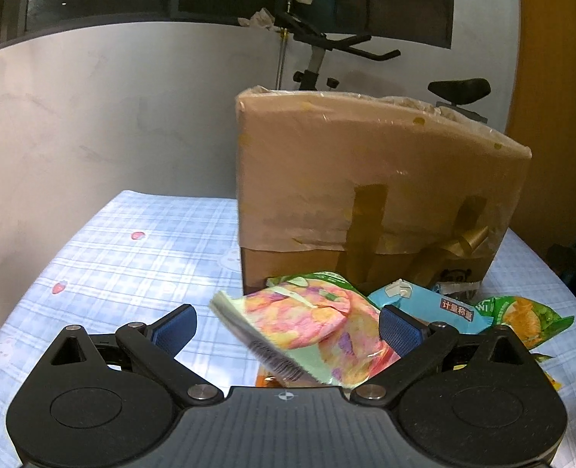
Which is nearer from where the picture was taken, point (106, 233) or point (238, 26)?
point (106, 233)

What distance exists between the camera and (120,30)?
2.278 feet

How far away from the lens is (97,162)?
33.27 inches

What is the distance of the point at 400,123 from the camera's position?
18.3 cm

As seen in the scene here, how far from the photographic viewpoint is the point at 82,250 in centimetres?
37.2

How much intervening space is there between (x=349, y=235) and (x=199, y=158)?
3.655ft

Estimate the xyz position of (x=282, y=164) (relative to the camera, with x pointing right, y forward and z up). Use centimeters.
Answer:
(-0.5, 21.0, 5.2)

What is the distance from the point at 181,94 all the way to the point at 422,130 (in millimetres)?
1098

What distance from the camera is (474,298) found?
12.85 inches

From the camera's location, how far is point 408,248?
0.245 metres

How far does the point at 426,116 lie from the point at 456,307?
15.2 cm

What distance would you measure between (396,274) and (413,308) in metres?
0.065

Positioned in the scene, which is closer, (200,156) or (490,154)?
(490,154)

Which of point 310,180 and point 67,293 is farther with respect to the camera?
point 67,293

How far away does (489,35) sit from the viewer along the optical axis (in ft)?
2.528

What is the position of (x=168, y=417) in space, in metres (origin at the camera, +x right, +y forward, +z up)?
(-0.026, 0.049, -0.040)

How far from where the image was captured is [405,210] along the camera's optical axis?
8.75 inches

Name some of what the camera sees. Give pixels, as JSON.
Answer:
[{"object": "pastel snack packet", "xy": [312, 325]}]
